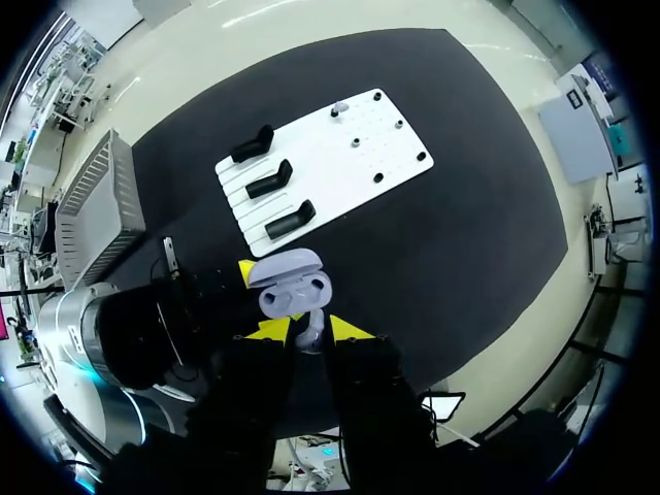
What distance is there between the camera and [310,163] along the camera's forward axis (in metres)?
0.288

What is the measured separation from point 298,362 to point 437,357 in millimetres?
225

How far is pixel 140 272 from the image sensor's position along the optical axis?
301 millimetres

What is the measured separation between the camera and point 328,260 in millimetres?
289

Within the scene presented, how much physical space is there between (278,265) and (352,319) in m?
0.193

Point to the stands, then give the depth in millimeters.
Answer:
(279, 180), 270 millimeters

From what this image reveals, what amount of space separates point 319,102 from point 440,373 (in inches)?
19.51

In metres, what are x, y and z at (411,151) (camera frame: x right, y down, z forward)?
(0.140, -0.134, 0.284)

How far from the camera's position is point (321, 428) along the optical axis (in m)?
0.281

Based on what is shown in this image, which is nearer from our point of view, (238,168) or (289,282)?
(289,282)

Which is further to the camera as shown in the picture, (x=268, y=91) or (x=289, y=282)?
(x=268, y=91)

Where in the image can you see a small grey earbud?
(310, 332)

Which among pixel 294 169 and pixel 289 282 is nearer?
pixel 289 282

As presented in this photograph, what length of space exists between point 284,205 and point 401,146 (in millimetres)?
192

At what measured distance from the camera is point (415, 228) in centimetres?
28.7

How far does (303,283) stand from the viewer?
5.51 inches

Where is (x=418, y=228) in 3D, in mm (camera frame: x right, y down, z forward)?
(142, -18, 287)

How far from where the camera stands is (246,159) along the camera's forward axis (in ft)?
0.955

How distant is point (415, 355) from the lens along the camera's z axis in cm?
28.2
